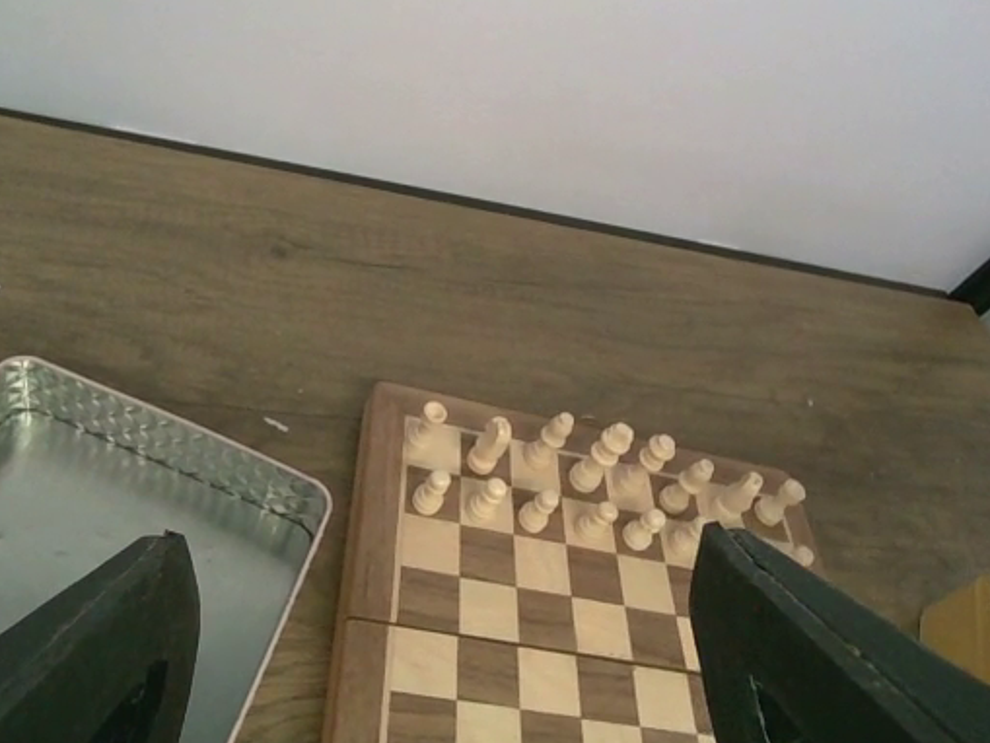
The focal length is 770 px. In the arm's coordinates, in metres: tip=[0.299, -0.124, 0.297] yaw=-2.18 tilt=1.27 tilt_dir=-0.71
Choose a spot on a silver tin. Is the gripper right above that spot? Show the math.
Silver tin: pixel (6, 489)
Going straight down, the gripper lands: below the image
Offset right in the image ≈ -0.130 m
Offset up in the image ≈ 0.158 m
Image right, in the arm's axes = (cos(yaw), sin(yaw)) = (cos(-2.18), sin(-2.18)) = (-0.572, -0.820)
Image up, in the arm's axes = (-sin(yaw), cos(yaw)) = (0.820, -0.572)
Move = offset right · image right + offset up · image up = -0.130 · (-0.572, -0.820) + 0.158 · (0.820, -0.572) = (0.204, 0.016) m
Target = tip + move = (0.299, -0.124) + (0.204, 0.016) = (0.503, -0.108) m
Distance to move = √(0.204² + 0.016²) = 0.205 m
Lined up (within 0.02 m)? 0.205 ≥ 0.02, so no
